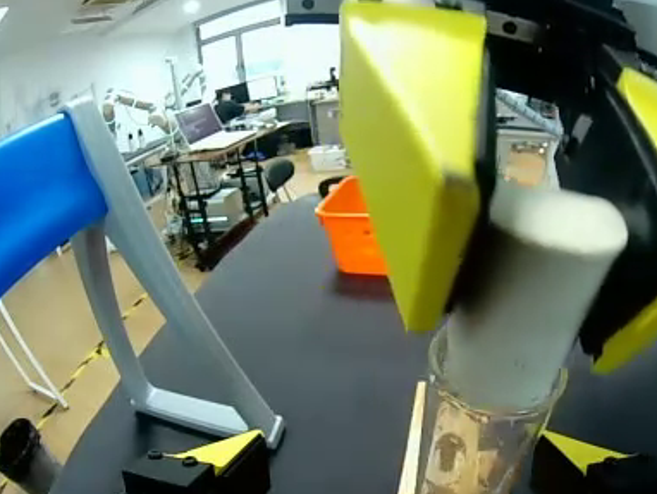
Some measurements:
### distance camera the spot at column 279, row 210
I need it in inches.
28.0

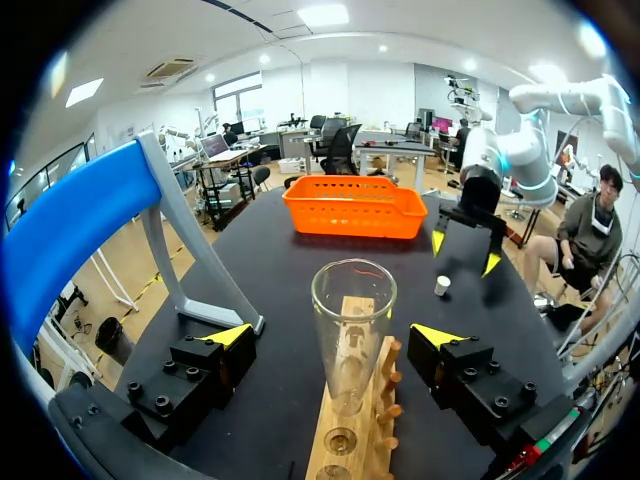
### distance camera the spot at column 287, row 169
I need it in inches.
138.1

